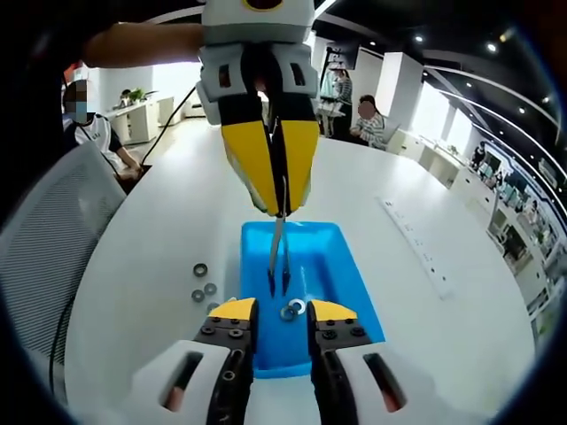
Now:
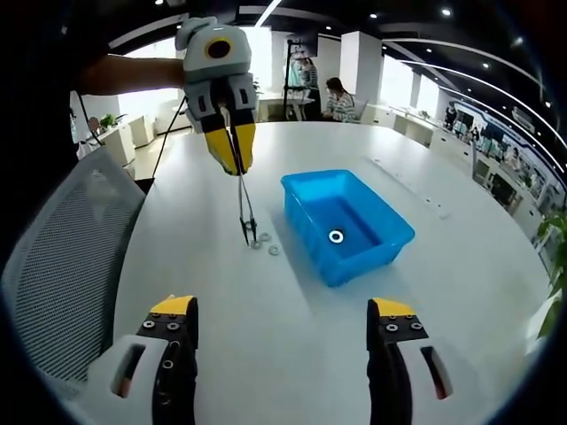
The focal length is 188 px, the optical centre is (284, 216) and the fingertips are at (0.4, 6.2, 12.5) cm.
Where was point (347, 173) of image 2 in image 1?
[334, 229]
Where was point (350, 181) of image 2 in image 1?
[335, 240]
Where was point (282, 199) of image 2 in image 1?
[238, 249]
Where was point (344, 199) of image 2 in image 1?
[324, 259]
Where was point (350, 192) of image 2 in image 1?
[332, 253]
